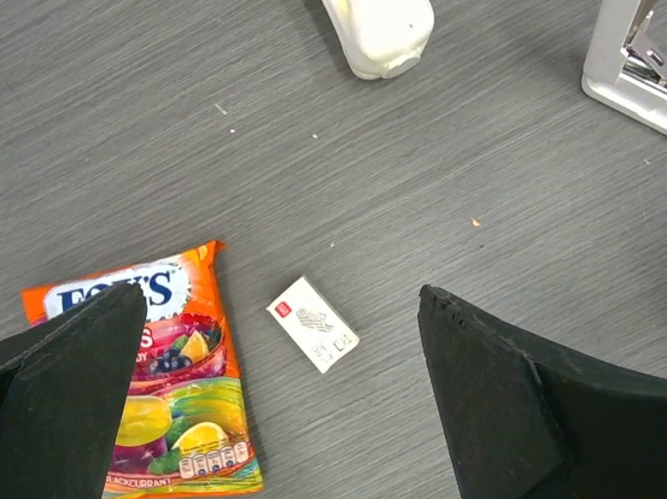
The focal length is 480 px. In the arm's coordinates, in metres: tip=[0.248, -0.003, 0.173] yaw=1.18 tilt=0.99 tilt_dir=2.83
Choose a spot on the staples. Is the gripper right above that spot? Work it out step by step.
Staples: at (314, 326)
Going straight down, the gripper lands at: (308, 292)
Gap right in the image ≈ 0.003 m
Gap up in the image ≈ -0.020 m
Image right, in the arm's axes = (cos(yaw), sin(yaw)) = (cos(1.18), sin(1.18)) = (0.381, 0.925)
Image up, in the arm's axes = (-sin(yaw), cos(yaw)) = (-0.925, 0.381)
Move = gap right * image right + gap up * image up = 0.003 * (0.381, 0.925) + (-0.020) * (-0.925, 0.381) = (0.020, -0.005) m
Target = tip + move = (0.248, -0.003) + (0.020, -0.005) = (0.268, -0.008) m
Distance to move = sqrt(0.020^2 + (-0.005)^2) = 0.021 m
Lined up (within 0.02 m)? 0.021 >= 0.02, so no
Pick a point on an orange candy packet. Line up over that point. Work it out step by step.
Orange candy packet: at (151, 381)
Going straight down, the gripper lands at: (308, 292)
Gap right in the image ≈ -0.093 m
Gap up in the image ≈ -0.052 m
Image right, in the arm's axes = (cos(yaw), sin(yaw)) = (cos(1.18), sin(1.18)) = (0.381, 0.925)
Image up, in the arm's axes = (-sin(yaw), cos(yaw)) = (-0.925, 0.381)
Move = gap right * image right + gap up * image up = -0.093 * (0.381, 0.925) + (-0.052) * (-0.925, 0.381) = (0.013, -0.106) m
Target = tip + move = (0.248, -0.003) + (0.013, -0.106) = (0.261, -0.109) m
Distance to move = sqrt(0.013^2 + (-0.106)^2) = 0.107 m
Lined up already (within 0.02 m)? 0.107 >= 0.02, so no
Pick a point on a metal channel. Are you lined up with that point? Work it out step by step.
Metal channel: at (638, 47)
Going straight down, the gripper lands at: (308, 292)
Gap right in the image ≈ 0.184 m
Gap up in the image ≈ 0.133 m
Image right, in the arm's axes = (cos(yaw), sin(yaw)) = (cos(1.18), sin(1.18)) = (0.381, 0.925)
Image up, in the arm's axes = (-sin(yaw), cos(yaw)) = (-0.925, 0.381)
Move = gap right * image right + gap up * image up = 0.184 * (0.381, 0.925) + 0.133 * (-0.925, 0.381) = (-0.053, 0.221) m
Target = tip + move = (0.248, -0.003) + (-0.053, 0.221) = (0.195, 0.218) m
Distance to move = sqrt((-0.053)^2 + 0.221^2) = 0.227 m
Lined up (within 0.02 m)? 0.227 >= 0.02, so no
